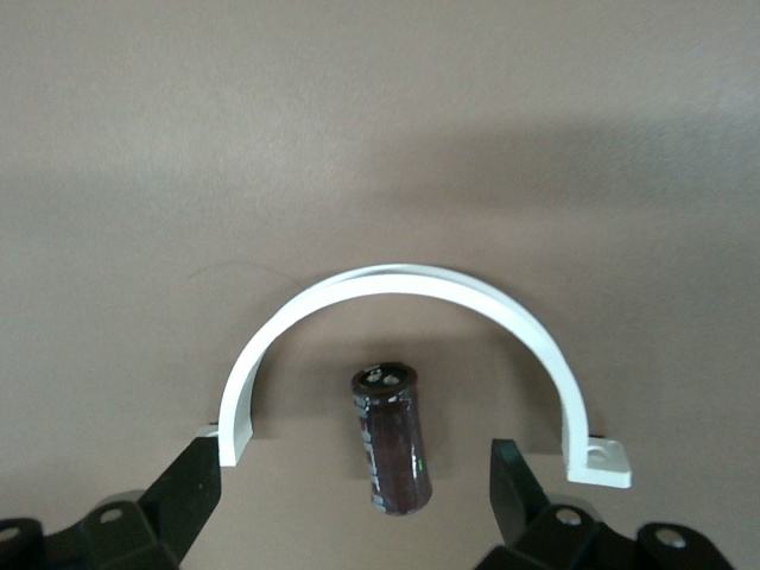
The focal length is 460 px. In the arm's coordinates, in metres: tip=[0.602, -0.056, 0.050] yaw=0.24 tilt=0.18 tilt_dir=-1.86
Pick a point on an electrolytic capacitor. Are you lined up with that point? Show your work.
Electrolytic capacitor: pixel (390, 438)
Going straight down, the gripper lands at: (365, 419)
Gap right in the image ≈ 0.010 m
Gap up in the image ≈ -0.009 m
Image right, in the arm's axes = (cos(yaw), sin(yaw)) = (cos(0.24), sin(0.24)) = (0.971, 0.238)
Image up, in the arm's axes = (-sin(yaw), cos(yaw)) = (-0.238, 0.971)
Move = gap right × image right + gap up × image up = 0.010 × (0.971, 0.238) + (-0.009) × (-0.238, 0.971) = (0.012, -0.006) m
New position = tip + move = (0.602, -0.056) + (0.012, -0.006) = (0.614, -0.062) m
Distance to move = √(0.012² + (-0.006)²) = 0.013 m
Lined up (within 0.02 m)? 0.013 < 0.02, so yes
